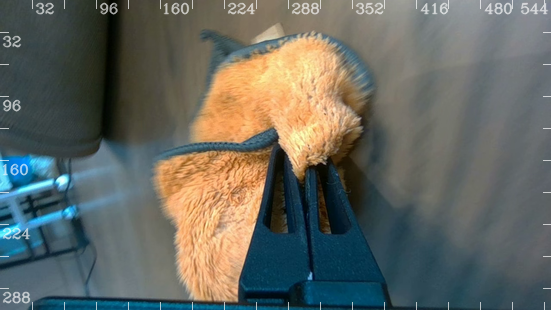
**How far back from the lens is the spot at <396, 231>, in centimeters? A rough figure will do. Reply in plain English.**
Estimated at 13 cm.

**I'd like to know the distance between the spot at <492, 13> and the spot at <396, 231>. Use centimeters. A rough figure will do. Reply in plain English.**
Just about 9 cm.

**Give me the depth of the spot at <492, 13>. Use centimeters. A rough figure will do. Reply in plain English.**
About 9 cm from the camera.

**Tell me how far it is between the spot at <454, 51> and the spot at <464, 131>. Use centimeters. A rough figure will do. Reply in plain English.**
approx 3 cm

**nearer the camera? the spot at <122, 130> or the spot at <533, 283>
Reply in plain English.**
The spot at <533, 283>, by the look of it.

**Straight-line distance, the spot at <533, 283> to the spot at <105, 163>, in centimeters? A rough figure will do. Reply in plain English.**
Around 57 cm, point to point.

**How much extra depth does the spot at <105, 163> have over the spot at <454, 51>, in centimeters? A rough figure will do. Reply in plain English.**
It's 41 cm deeper.

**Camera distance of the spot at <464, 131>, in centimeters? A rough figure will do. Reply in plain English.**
Roughly 10 cm.

